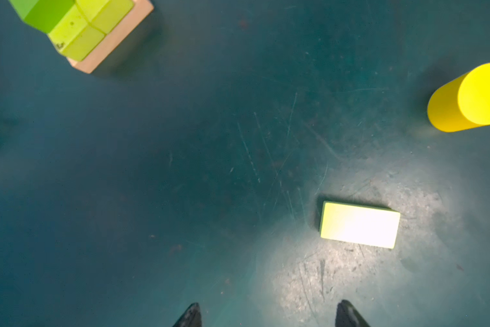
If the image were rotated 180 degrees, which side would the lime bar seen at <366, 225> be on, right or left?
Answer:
Left
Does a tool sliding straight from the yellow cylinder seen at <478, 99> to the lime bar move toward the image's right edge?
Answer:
No
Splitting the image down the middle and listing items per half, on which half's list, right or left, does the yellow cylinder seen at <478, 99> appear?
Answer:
Right
